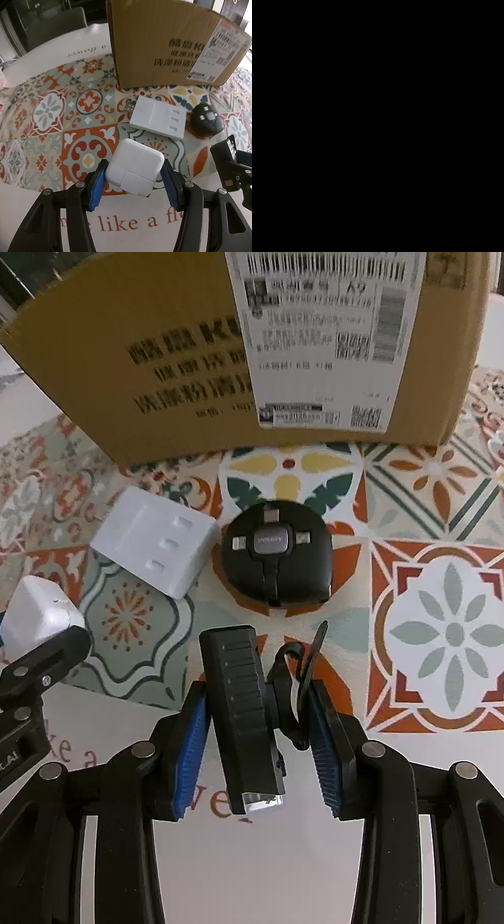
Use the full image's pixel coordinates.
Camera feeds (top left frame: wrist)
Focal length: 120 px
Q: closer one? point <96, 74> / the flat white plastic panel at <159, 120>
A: The flat white plastic panel at <159, 120>
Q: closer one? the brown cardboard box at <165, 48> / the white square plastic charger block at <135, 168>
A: The white square plastic charger block
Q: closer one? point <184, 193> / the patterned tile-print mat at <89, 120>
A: Point <184, 193>
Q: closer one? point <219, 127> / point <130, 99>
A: Point <219, 127>
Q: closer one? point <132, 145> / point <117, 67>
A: Point <132, 145>
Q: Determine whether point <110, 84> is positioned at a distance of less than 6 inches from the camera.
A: No
